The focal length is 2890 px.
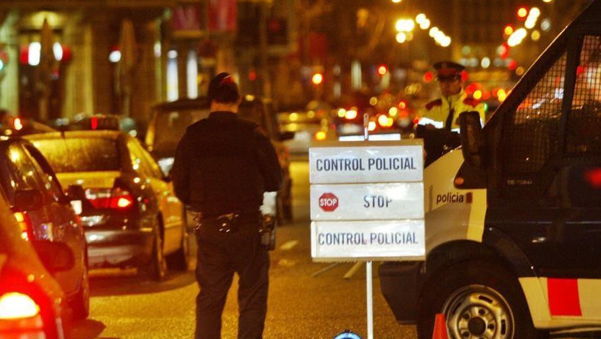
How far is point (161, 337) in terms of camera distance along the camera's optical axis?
21.3 m

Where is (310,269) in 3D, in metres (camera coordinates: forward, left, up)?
(30.53, -0.11, -1.05)

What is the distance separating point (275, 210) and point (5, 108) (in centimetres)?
3712

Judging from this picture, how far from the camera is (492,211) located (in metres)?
16.5

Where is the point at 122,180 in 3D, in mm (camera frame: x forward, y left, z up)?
(28097, 1725, -105)

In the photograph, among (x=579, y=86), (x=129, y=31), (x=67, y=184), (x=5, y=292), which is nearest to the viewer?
(x=5, y=292)

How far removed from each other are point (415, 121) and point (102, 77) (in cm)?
5371

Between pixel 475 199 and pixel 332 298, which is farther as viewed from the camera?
pixel 332 298

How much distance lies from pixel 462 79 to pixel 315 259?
1130 cm

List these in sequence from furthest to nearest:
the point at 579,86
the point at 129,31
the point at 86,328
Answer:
the point at 129,31
the point at 86,328
the point at 579,86

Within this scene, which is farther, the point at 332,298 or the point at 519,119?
the point at 332,298

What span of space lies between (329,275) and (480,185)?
1297 cm

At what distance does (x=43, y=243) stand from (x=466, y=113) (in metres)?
3.03

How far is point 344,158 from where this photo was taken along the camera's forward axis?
15.9 meters

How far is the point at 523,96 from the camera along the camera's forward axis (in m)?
16.3

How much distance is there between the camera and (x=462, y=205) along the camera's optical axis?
54.8ft

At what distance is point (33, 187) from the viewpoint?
22.5 metres

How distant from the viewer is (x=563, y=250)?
16066 millimetres

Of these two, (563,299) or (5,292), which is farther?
(563,299)

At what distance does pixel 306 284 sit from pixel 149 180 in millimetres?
2321

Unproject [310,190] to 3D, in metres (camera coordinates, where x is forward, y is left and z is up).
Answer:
(15.95, -0.06, -0.12)

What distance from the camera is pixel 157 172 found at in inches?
1212

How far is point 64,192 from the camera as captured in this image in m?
24.2
